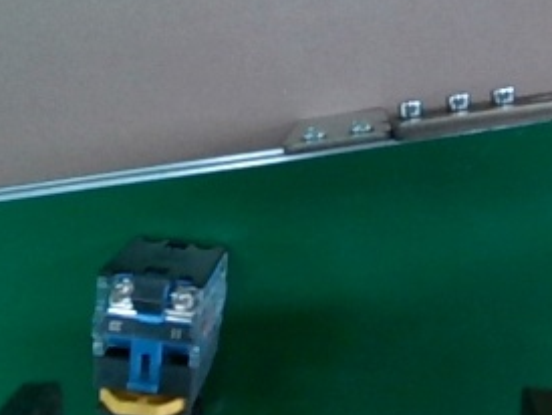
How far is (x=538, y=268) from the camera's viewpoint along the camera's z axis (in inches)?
9.35

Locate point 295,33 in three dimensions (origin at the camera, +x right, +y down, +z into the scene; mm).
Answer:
(7, -67, 294)

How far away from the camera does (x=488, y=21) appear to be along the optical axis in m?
0.283

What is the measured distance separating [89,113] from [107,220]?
3.10 inches

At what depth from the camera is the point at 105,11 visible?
0.990 feet

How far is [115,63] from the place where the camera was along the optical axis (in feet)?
1.005

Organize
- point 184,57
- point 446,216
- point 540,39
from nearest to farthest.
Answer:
point 446,216 < point 540,39 < point 184,57

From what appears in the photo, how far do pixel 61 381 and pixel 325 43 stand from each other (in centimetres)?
14.9

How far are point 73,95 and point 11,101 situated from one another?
0.084 ft

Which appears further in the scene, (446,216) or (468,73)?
(468,73)

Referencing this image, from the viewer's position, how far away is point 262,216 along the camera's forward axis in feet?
0.796

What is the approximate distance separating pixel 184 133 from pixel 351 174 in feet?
0.315

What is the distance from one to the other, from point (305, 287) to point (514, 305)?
0.065 metres

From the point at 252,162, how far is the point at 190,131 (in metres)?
0.076

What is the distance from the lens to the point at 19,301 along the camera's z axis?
0.851ft

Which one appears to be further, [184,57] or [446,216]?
[184,57]

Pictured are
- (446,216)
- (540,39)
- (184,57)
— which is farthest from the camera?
(184,57)

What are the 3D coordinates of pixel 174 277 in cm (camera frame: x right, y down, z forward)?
(-2.8, 1.9, 22.3)

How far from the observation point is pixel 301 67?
0.297 metres

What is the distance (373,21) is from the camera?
28.9 centimetres

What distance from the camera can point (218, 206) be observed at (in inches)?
9.59

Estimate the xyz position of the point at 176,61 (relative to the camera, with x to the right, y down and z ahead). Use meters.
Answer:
(-0.038, -0.057, 0.303)

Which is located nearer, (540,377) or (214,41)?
(540,377)
